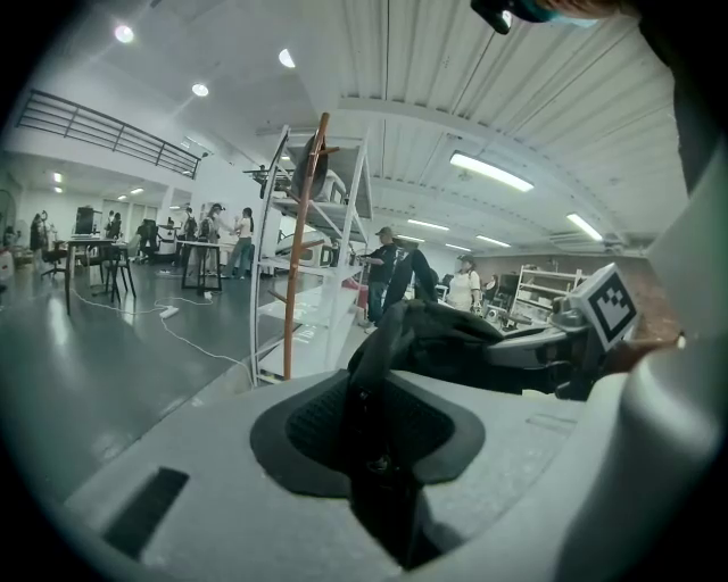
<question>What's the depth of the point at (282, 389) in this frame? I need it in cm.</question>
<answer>7.3 centimeters.</answer>
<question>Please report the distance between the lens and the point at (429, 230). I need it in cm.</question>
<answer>455.0 centimeters.</answer>
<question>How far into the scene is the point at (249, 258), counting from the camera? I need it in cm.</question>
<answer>372.8 centimeters.</answer>
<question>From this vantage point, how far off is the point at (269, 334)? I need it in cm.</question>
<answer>154.3 centimeters.</answer>
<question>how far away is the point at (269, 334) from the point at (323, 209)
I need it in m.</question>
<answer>1.286 meters.</answer>
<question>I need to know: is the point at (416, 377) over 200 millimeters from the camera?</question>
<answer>No.</answer>
